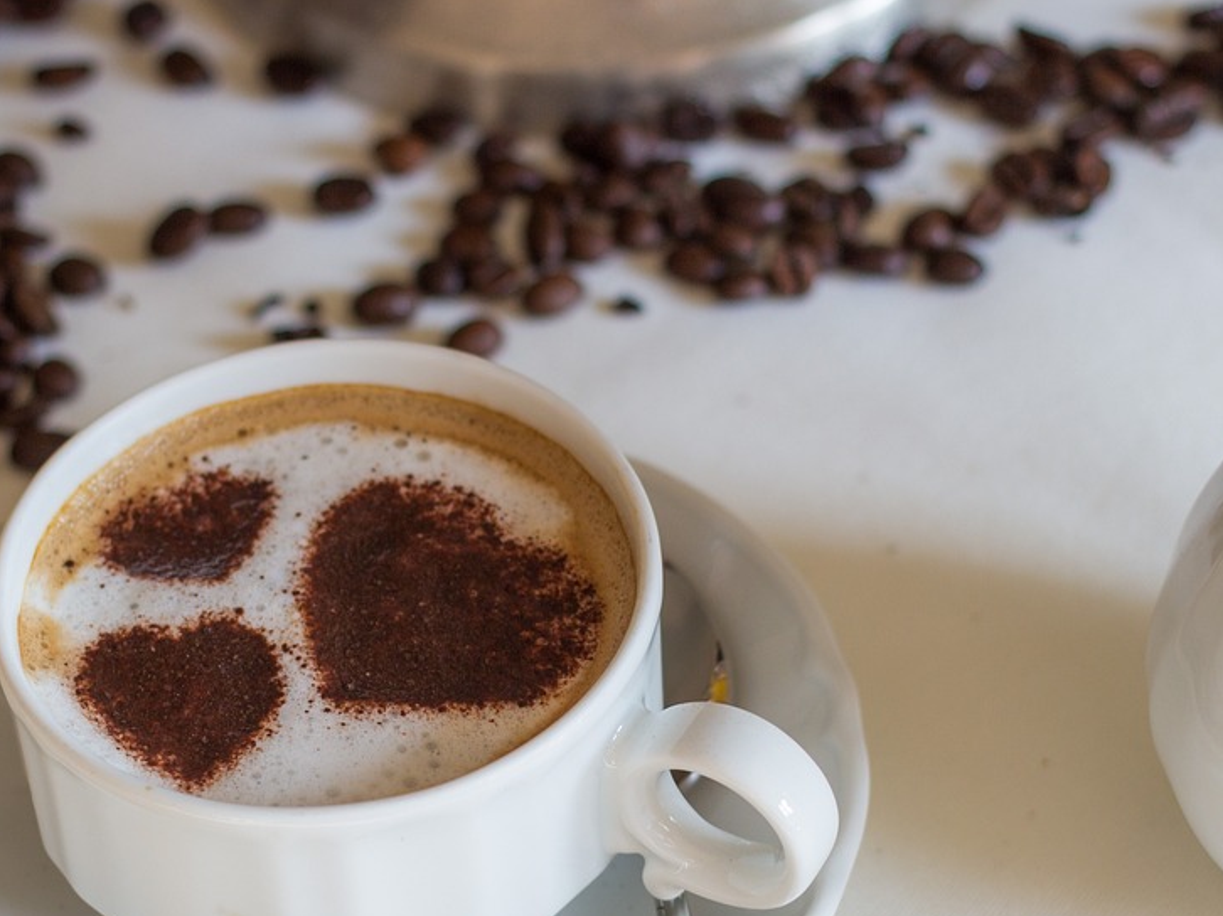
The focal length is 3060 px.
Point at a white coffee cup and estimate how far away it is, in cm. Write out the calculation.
Location: (428, 834)
Opposite edges: (9, 697), (836, 820)
Apparent span = √((836 − 9)² + (820 − 697)²) = 836 px
Real span ≈ 11.7 cm
Distance = focal length × real span ÷ apparent span = 3060 × 11.7 ÷ 836 = 42.8 cm
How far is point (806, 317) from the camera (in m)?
0.58
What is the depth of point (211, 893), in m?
0.42
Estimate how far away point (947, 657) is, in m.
0.51
